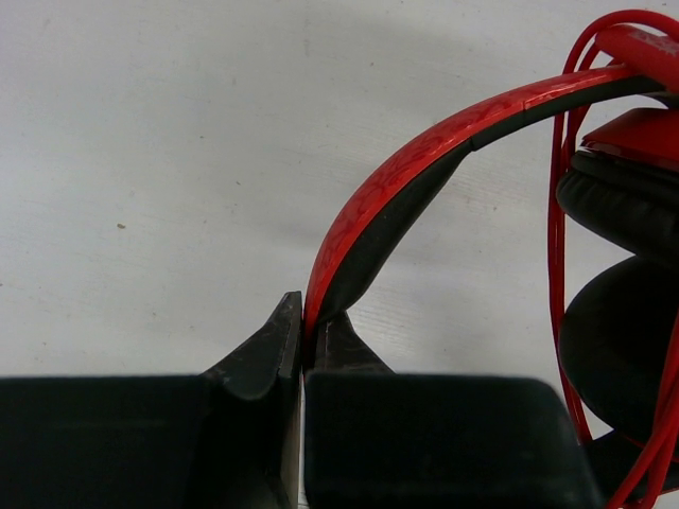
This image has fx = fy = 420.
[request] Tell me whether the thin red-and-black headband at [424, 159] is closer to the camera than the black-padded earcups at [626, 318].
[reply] Yes
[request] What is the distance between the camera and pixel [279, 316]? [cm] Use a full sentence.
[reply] The depth at pixel [279, 316] is 11.9 centimeters.
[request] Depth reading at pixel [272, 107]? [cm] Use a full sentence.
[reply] Pixel [272, 107] lies at roughly 34.1 centimeters from the camera.
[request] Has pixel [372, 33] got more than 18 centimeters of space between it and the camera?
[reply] Yes
